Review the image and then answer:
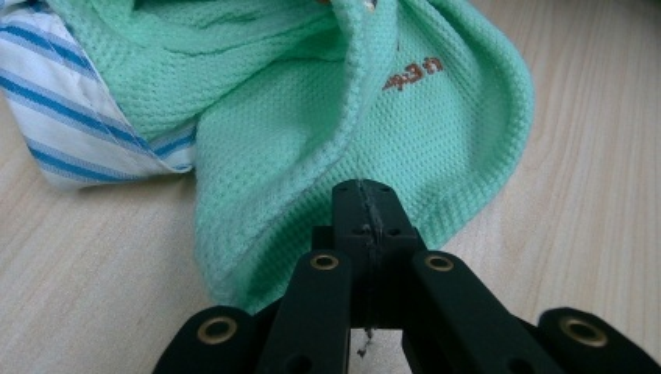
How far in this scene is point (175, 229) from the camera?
10.3 centimetres

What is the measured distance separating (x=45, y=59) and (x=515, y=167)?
0.153m

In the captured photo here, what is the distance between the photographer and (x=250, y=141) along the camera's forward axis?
9.1 centimetres

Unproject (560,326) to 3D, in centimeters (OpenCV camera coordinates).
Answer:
(3.7, 2.3, 5.5)

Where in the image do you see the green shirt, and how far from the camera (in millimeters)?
(312, 133), 95 millimeters

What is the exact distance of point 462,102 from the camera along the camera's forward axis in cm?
14.0

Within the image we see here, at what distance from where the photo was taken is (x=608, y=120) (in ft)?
0.517

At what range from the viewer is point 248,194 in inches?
3.30

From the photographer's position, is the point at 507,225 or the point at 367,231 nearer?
the point at 367,231

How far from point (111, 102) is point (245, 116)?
0.034 m

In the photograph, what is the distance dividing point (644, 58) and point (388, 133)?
0.160 metres

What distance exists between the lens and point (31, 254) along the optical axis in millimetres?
93

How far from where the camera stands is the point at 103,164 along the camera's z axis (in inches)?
3.65

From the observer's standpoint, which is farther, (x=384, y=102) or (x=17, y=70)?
(x=384, y=102)

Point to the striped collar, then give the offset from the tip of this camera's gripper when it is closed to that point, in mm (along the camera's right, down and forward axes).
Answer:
(78, 117), offset (-75, -26, -26)

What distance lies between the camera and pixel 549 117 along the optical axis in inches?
5.92

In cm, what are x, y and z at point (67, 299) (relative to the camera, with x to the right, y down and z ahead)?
(-7.2, 3.1, 9.1)

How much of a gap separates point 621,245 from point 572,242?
23mm
